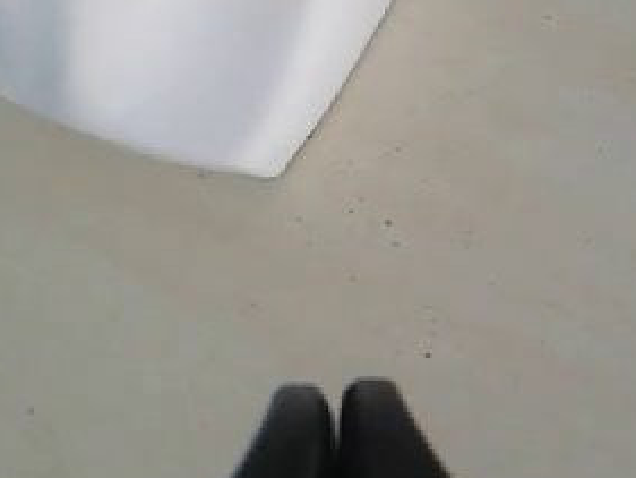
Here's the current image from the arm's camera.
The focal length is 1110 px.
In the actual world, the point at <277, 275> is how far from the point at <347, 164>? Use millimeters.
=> ~44mm
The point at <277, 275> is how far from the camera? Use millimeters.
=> ~372mm
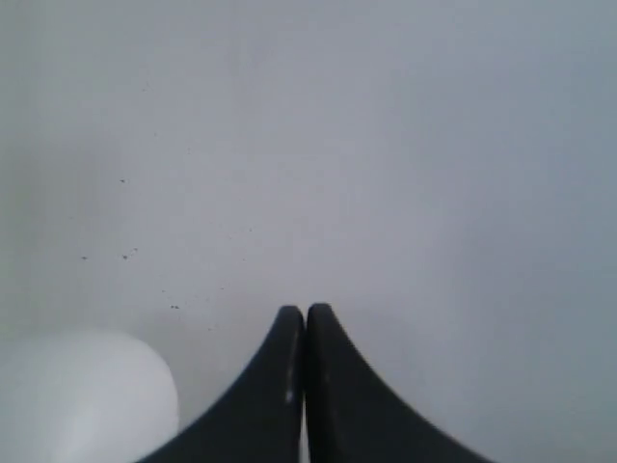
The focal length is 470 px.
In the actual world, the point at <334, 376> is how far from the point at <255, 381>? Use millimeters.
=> ~13mm
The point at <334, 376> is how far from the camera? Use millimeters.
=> ~82mm
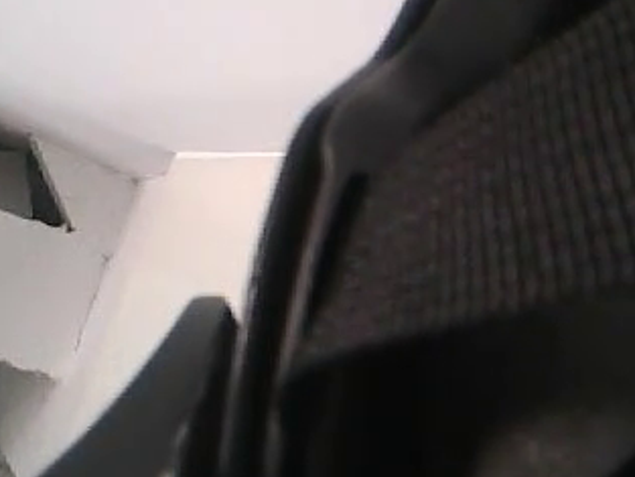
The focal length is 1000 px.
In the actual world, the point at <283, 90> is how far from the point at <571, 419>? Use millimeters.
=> ~1341mm
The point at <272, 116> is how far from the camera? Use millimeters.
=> ~1546mm
